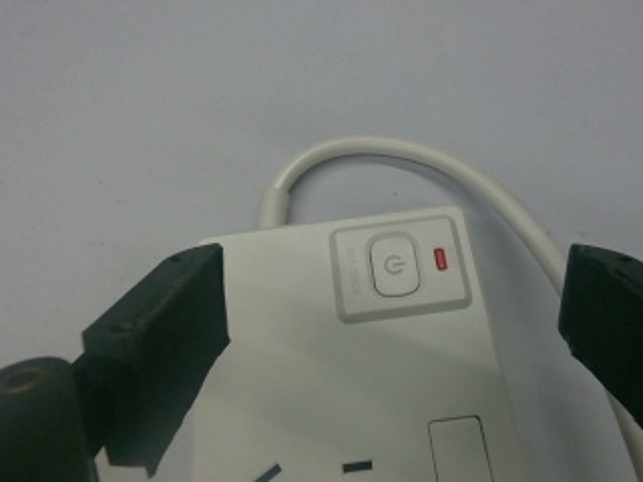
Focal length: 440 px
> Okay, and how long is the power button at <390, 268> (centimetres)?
Taking its longest dimension, the power button at <390, 268> measures about 2 cm.
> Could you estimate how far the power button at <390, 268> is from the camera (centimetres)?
The power button at <390, 268> is at a depth of 13 cm.
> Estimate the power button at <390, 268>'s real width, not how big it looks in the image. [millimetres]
The real width of the power button at <390, 268> is roughly 13 mm.
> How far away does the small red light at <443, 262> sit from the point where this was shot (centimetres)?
Seen from the camera, the small red light at <443, 262> lies at a depth of 13 cm.
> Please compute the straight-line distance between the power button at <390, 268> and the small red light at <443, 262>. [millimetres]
The real-world distance between the power button at <390, 268> and the small red light at <443, 262> is approximately 15 mm.
